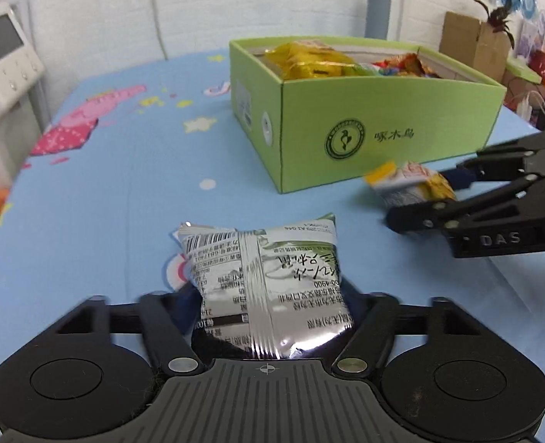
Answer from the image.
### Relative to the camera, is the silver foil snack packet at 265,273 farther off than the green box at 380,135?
No.

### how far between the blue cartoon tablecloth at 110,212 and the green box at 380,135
It comes to 23.0 cm.

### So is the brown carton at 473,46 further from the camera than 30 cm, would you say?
Yes.

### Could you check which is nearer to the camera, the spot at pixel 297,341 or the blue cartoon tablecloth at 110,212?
The closer one is the spot at pixel 297,341.

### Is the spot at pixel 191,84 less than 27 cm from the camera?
No.

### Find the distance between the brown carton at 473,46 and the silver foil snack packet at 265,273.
99.5 cm or so.

